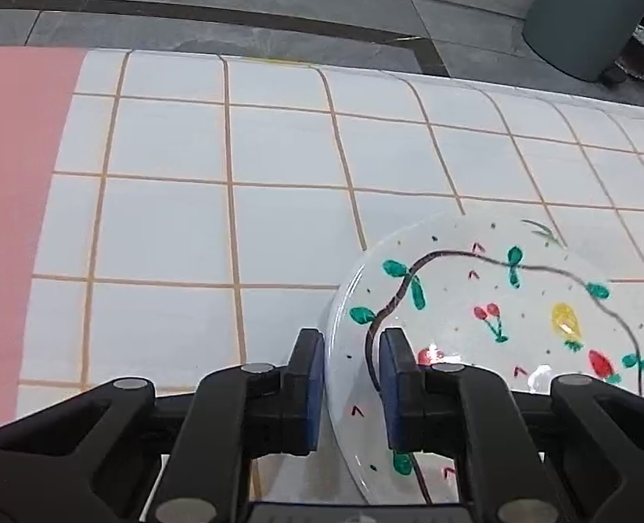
Measured in 3D, the distance from the surface at (273, 402) to the surface at (130, 240) is 0.112 meters.
The camera's distance to the surface at (386, 300) comes out to 0.185 meters.
Relative to the camera, the surface at (371, 13) sits at a depth of 1.150 meters.
Between the surface at (273, 402) and the surface at (321, 5), the object deeper in the scene is the surface at (321, 5).
